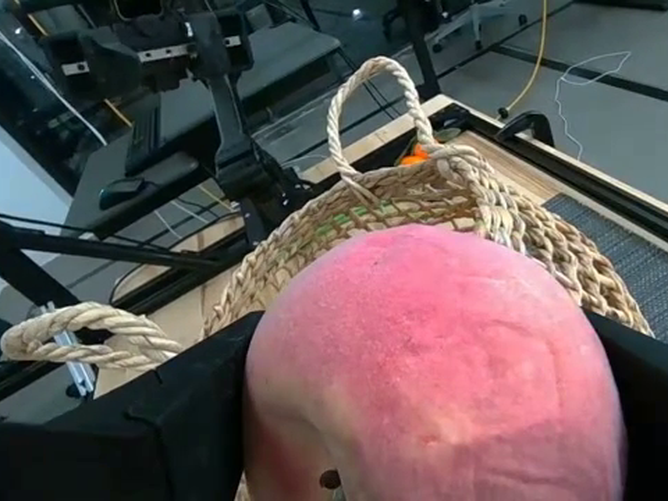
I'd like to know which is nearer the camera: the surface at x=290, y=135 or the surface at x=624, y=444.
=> the surface at x=624, y=444
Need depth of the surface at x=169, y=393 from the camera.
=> 6.7 centimetres
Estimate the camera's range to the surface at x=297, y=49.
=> 112.1 centimetres
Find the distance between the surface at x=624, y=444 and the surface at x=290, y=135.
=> 337.8 centimetres
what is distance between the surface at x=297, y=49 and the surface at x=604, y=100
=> 167.4 centimetres
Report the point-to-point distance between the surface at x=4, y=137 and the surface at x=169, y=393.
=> 392.5 centimetres
